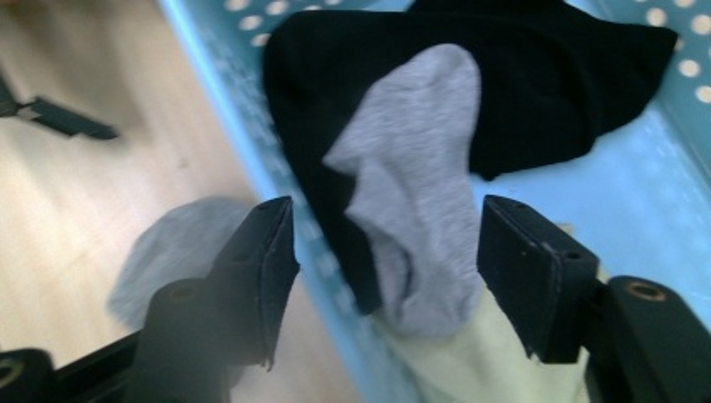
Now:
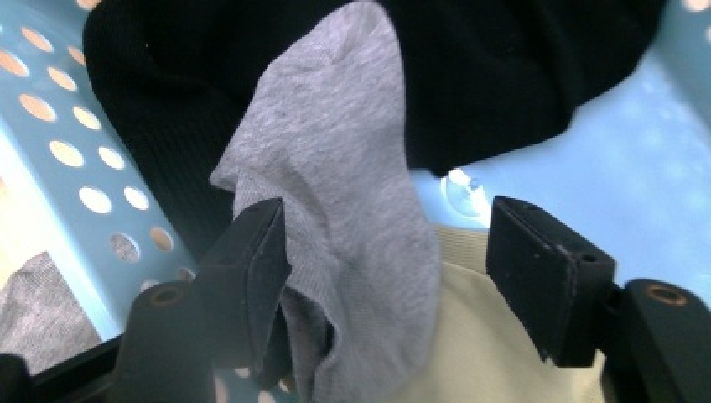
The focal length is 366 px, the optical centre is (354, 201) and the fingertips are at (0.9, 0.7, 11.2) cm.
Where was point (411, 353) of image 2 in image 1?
[464, 307]
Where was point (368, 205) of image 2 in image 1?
[438, 193]
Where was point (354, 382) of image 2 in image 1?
[422, 322]
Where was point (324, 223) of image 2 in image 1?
[410, 201]
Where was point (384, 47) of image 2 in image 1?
[468, 79]
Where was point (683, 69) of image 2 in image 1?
[677, 118]
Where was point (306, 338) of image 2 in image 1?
[393, 281]
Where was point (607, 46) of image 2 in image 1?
[622, 94]
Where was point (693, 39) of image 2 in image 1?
[686, 96]
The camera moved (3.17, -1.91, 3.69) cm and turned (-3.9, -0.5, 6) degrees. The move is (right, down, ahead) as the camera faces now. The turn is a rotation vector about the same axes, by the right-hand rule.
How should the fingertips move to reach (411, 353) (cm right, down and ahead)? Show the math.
Match in image 1: (464, 307)
Lens distortion: small
Corrected for the turn = (464, 307) rotated by (3.9, 0.5, -6) degrees = (475, 269)
Parallax in y = 269 - 353 = -84 px
Pixels from centre = 269 - 201 = 68 px
Depth = (focal length * move down - pixels from centre * move ahead) / parallax = (366 * (-1.91) - 68 * 3.69) / (-84) = (-699.06 - 250.92) / (-84) = -949.98 / (-84) = 11.3 cm
Right of the camera = (x - centre x) * depth / focal length = (411 - 354) * 11.3 / 366 = 1.8 cm
Down from the camera = (y - centre y) * depth / focal length = (353 - 201) * 11.3 / 366 = 4.7 cm
From the fingertips = (right, down, depth) - fingertips = (1.8, 4.7, 11.3) - (0.9, 0.7, 11.2) = (0.9, 4.0, 0.1) cm
Is that point where the fingertips would close? no
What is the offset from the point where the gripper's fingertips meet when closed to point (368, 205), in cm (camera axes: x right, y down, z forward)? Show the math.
Match in image 1: (438, 193)
Lens distortion: small
Corrected for the turn = (438, 193) rotated by (3.9, 0.5, -6) degrees = (439, 159)
Parallax in x = 439 - 368 = 71 px
Pixels from centre = 439 - 354 = 85 px
Depth = (focal length * move right - pixels from centre * move ahead) / parallax = (366 * 3.17 - 85 * 3.69) / 71 = (1160.22 - 313.65) / 71 = 846.57 / 71 = 11.9 cm
Right of the camera = (x - centre x) * depth / focal length = (368 - 354) * 11.9 / 366 = 0.5 cm
Down from the camera = (y - centre y) * depth / focal length = (205 - 201) * 11.9 / 366 = 0.1 cm
From the fingertips = (right, down, depth) - fingertips = (0.5, 0.1, 11.9) - (0.9, 0.7, 11.2) = (-0.4, -0.6, 0.7) cm
Is that point where the fingertips would close? maybe
